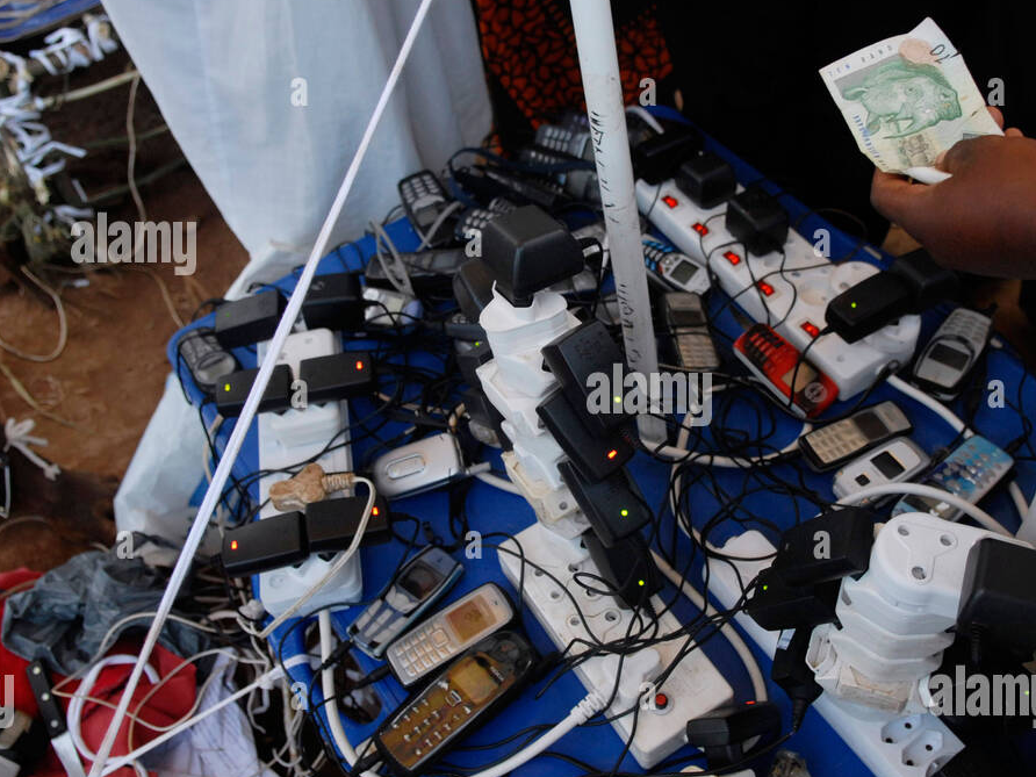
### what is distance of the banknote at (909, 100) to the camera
Somewhere near 21.0 in.

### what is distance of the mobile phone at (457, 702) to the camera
Somewhere near 20.7 in.

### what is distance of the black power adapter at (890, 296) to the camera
Somewhere near 24.1 in.

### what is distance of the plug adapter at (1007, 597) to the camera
Somewhere near 16.0 in.

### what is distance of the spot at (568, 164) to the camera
Somewhere near 29.2 in.

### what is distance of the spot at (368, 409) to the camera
Somewhere near 26.2 in.

